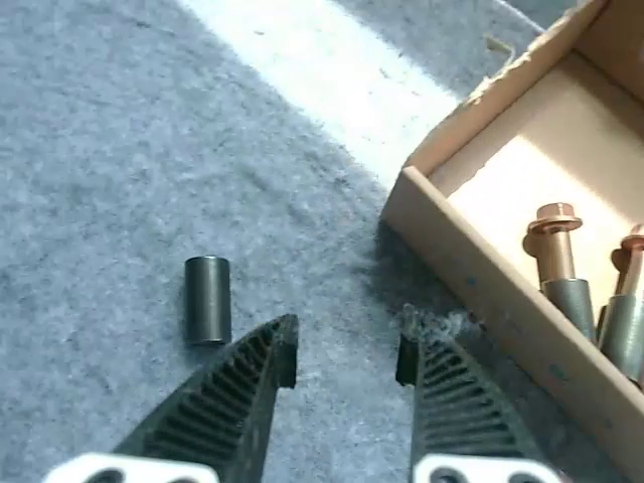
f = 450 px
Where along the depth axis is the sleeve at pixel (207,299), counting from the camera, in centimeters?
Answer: 17.8 cm
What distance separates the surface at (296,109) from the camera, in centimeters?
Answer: 22.3 cm
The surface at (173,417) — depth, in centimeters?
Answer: 8.5 cm
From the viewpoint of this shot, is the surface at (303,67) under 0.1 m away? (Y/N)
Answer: N
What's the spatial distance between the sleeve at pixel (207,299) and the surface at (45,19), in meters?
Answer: 0.172 m
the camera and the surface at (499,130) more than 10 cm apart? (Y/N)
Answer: Y
